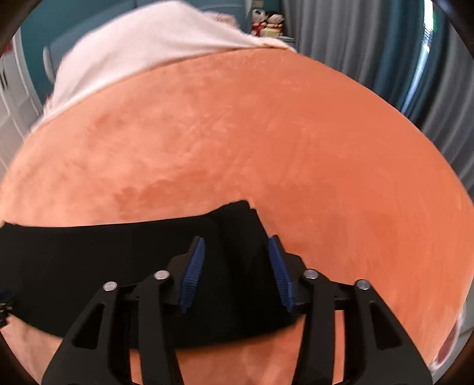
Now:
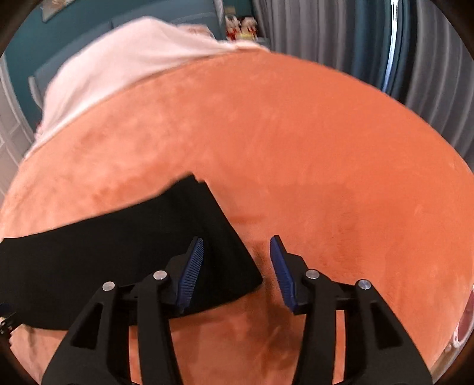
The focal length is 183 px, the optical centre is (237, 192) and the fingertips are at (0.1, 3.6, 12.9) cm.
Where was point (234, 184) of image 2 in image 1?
[269, 201]
